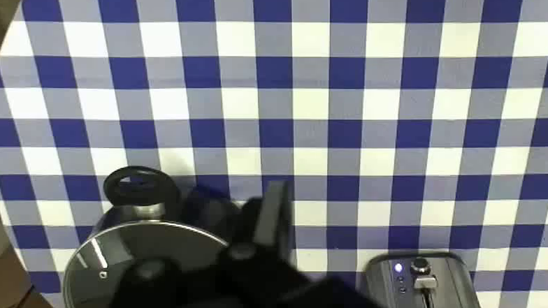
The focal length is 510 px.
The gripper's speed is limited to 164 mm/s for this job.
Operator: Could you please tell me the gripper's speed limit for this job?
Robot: 164 mm/s
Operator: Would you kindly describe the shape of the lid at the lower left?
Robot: The lid is round.
Operator: How far is the surface at <261, 66> from the surface at <256, 81>? Report lengths in cm. Tell me briefly.
Robot: Roughly 2 cm in a straight line.
Operator: How far away does the surface at <261, 66> sit from the point where this was shot? Report lengths in cm. Tell me briefly.
Robot: I'd say 62 cm.
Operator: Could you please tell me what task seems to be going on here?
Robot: Possibly handling kitchen items on a table
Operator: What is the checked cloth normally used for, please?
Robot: Covering a table
Operator: Please report the distance between the lens and the small bluish-white light at <398, 268>. Report lengths in cm. Tell me briefly.
Robot: Depth: 67 cm.
